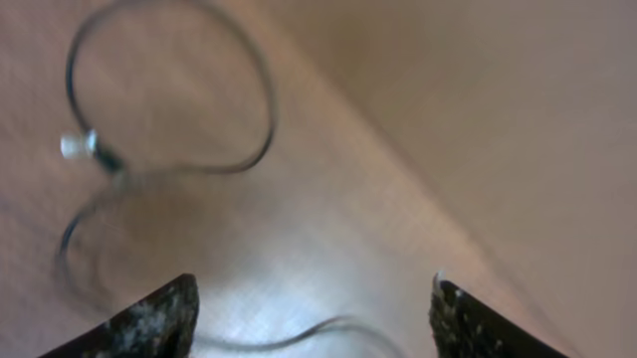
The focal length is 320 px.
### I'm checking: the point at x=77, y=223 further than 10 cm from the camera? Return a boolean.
true

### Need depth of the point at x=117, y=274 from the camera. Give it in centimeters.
23.4 cm

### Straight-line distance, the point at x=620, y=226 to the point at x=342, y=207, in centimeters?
21.8 cm

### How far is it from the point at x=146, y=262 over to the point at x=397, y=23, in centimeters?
26.4 cm

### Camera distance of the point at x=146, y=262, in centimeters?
24.3 cm

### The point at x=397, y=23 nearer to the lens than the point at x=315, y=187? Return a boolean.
true

